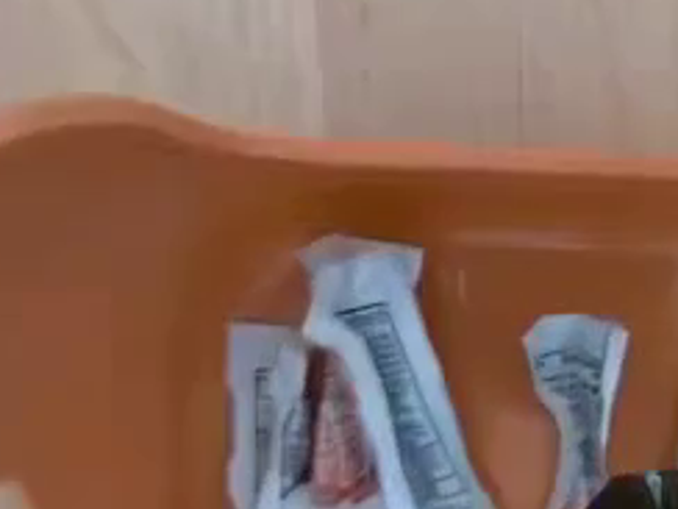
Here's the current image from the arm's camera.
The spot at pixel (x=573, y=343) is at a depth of 0.162 m.
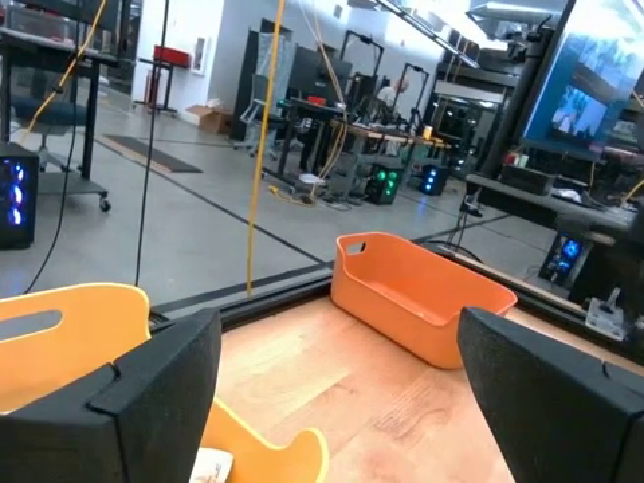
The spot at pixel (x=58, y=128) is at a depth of 2.241 m.
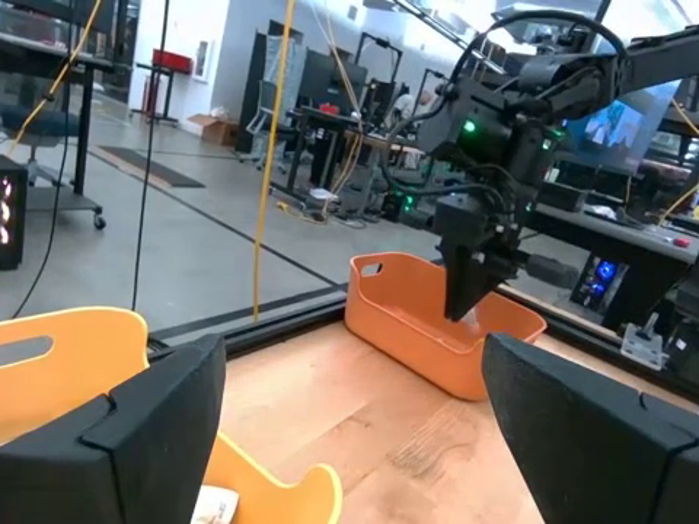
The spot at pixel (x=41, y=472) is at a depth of 0.043 m.
